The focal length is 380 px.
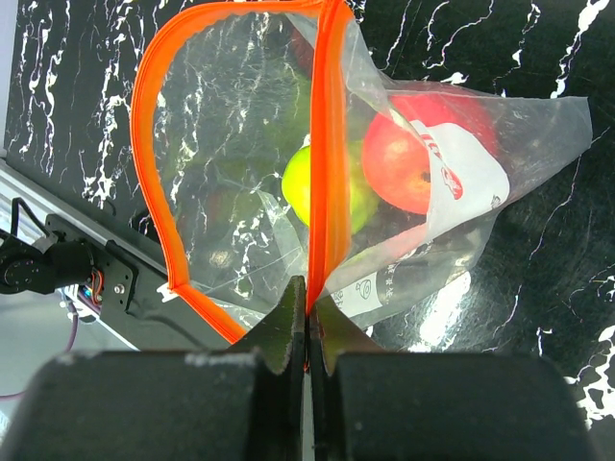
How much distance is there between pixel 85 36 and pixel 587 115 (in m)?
0.591

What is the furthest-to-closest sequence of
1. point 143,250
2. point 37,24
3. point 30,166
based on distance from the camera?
point 30,166
point 37,24
point 143,250

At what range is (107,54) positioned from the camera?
492mm

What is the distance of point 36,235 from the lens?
1.938 ft

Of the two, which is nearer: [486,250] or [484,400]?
[484,400]

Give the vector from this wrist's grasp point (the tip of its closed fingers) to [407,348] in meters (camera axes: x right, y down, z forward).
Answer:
(0.096, 0.091, 0.217)

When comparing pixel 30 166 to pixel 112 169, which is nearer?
pixel 112 169

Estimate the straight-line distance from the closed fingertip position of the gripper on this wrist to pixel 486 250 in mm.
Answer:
234

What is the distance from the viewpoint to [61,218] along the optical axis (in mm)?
563

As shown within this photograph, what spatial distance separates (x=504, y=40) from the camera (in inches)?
11.85

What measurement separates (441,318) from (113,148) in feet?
1.523

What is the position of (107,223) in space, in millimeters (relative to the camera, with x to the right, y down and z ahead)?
(-291, -16, 533)

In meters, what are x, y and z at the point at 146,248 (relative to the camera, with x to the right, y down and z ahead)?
(-0.223, 0.018, 0.507)

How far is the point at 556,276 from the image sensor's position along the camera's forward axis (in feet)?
1.001

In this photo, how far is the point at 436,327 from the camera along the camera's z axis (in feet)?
1.156

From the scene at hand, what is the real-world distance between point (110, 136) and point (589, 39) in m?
0.532

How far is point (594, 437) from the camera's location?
0.308 m

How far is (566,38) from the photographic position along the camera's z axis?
28.4 centimetres

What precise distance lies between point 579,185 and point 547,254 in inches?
2.31

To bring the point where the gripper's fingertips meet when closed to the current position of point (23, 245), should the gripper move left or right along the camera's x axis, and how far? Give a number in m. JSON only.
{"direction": "left", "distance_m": 0.342}

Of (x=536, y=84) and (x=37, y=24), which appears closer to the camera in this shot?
(x=536, y=84)

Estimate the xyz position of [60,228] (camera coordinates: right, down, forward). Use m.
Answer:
(-0.379, -0.010, 0.561)

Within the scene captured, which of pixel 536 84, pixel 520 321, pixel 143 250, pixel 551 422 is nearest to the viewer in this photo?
pixel 551 422

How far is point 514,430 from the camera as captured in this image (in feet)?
0.096

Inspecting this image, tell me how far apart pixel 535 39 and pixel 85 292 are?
640 millimetres

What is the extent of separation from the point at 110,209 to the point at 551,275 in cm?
53.4

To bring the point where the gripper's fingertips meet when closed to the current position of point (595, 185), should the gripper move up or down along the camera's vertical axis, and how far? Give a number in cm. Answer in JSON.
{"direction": "up", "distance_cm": 5.7}
